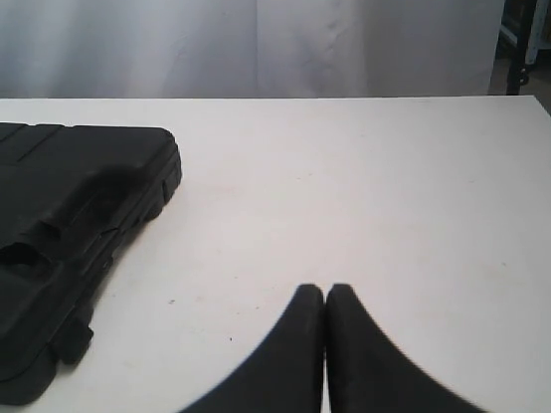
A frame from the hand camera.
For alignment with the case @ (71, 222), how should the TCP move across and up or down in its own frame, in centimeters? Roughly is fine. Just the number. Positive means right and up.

(-19, -7)

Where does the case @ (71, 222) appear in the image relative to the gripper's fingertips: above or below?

above

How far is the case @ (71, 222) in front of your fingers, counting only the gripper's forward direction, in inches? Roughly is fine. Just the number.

10

